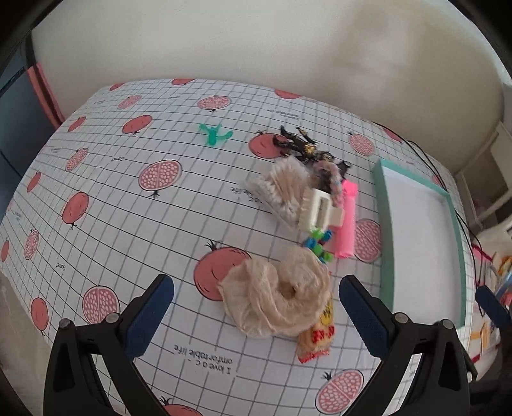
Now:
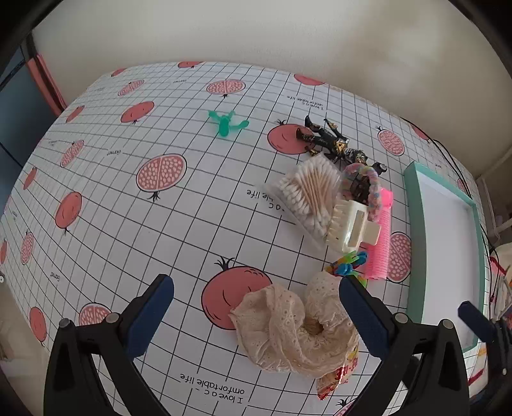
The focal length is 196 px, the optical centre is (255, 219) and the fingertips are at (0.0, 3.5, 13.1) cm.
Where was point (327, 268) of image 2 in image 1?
[297, 245]
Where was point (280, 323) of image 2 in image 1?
[257, 284]
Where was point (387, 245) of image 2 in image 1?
[353, 227]
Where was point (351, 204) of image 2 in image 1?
[315, 192]
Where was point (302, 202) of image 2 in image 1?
[275, 193]
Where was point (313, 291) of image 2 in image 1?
[285, 259]
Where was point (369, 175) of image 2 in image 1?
[331, 168]
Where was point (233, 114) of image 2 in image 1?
[220, 126]
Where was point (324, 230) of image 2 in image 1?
[294, 216]
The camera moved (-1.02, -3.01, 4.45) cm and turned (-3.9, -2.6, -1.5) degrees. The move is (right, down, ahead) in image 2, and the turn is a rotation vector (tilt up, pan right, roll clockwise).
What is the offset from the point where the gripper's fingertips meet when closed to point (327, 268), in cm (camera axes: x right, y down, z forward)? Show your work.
In image 1: (297, 245)
Lens distortion: small
With the camera's turn undone = (297, 245) rotated by (3.9, 2.6, 1.5) degrees = (306, 233)
Shift in y = 233 − 268 = -35 px
Pixels from centre = 233 − 219 = 14 px
Depth = (focal length × move down − pixels from centre × move ahead) / shift = (196 × (-3.01) − 14 × 4.45) / (-35) = (-589.96 − 62.3) / (-35) = -652.26 / (-35) = 18.6 cm
Right of the camera ≈ 7.4 cm
Down from the camera ≈ 5.0 cm
From the fingertips = (right, down, depth) − fingertips = (7.4, 5.0, 18.6) − (0.0, 3.5, 13.1) = (7.4, 1.5, 5.5) cm
If I closed now, would that point be between the fingertips? no
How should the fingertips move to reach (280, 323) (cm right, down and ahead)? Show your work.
In image 1: (257, 284)
Lens distortion: too large to triangulate
Depth by eye ≈ 12.9 cm
Right of the camera ≈ 1.9 cm
Down from the camera ≈ 7.7 cm
From the fingertips = (right, down, depth) − fingertips = (1.9, 7.7, 12.9) − (0.0, 3.5, 13.1) = (1.9, 4.2, -0.2) cm
If I closed now, would that point be between the fingertips? no
